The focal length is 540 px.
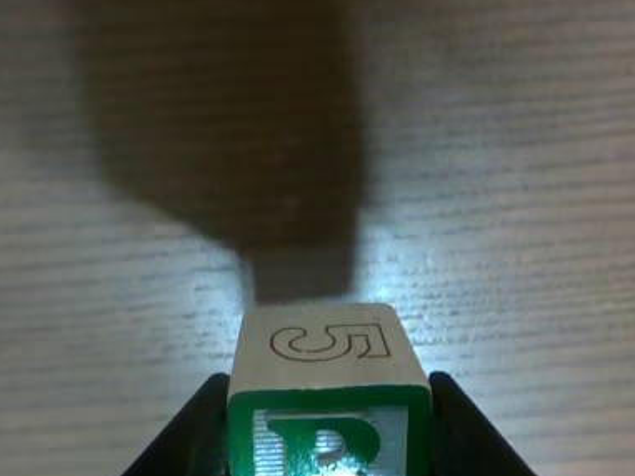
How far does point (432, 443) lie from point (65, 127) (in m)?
0.088

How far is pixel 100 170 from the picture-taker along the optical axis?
110 millimetres

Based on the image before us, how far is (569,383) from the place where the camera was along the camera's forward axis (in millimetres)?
147

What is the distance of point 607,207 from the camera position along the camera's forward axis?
4.93 inches

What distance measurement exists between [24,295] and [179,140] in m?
0.051

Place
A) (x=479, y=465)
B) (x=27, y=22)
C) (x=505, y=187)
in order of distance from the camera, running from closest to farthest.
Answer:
(x=479, y=465) → (x=27, y=22) → (x=505, y=187)

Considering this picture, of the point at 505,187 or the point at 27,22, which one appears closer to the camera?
the point at 27,22

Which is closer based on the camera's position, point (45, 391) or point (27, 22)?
point (27, 22)

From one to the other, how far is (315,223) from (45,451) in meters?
0.092

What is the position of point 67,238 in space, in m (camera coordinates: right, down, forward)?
(-0.053, 0.000, 0.116)

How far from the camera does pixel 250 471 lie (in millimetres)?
79

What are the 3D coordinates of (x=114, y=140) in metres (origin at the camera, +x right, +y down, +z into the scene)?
(-0.041, -0.020, 0.108)

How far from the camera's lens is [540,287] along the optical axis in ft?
0.435

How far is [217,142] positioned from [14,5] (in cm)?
4.4

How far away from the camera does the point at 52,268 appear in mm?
118

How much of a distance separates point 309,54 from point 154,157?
0.124ft

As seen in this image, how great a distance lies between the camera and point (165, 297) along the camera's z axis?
0.124 m

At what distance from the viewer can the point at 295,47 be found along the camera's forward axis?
10.4cm

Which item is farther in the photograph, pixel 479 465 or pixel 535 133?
pixel 535 133

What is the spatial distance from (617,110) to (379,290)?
0.066m

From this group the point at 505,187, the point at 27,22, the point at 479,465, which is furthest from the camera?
the point at 505,187

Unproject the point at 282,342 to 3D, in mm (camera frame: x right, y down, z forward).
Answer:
(-6, 17, 91)

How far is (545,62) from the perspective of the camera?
110 millimetres
